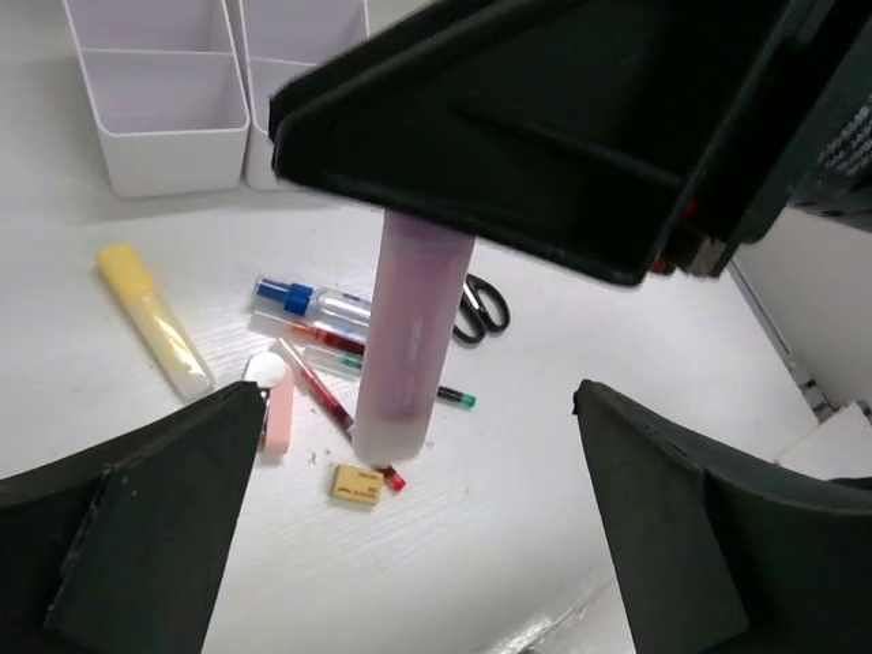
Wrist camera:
How much space is there between your fingertips and the black-handled scissors at (477, 289)?
34.4 centimetres
How far off is the pink eraser at (277, 443) from the hand's fingertips?
22.9 centimetres
From the jaws, how far left or right is the yellow eraser at (356, 484)?
Left: 5.1 centimetres
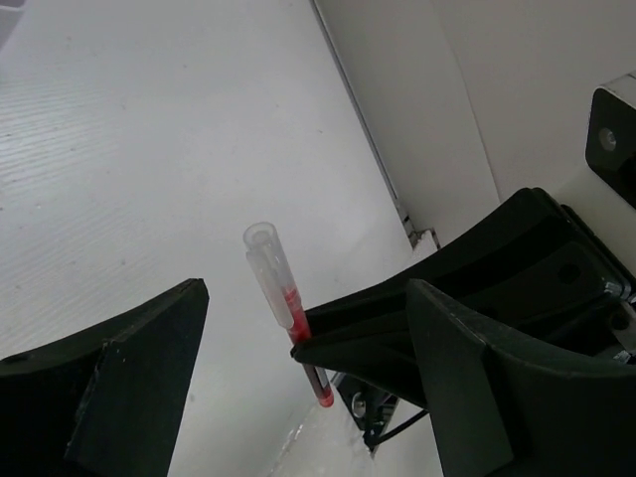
How much space is there between your fingertips and the red pen at (276, 285)?
1.4 centimetres
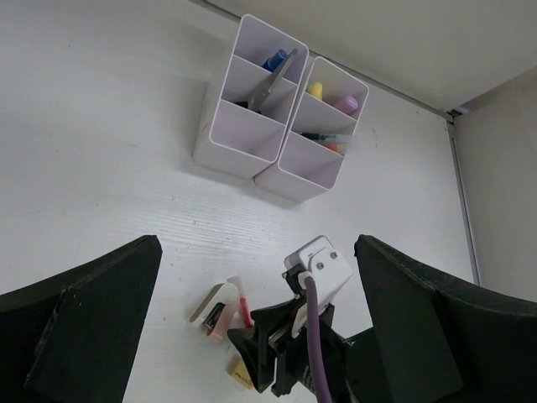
How much space is there between your fingertips and the yellow eraser at (237, 371)?
30.5 centimetres
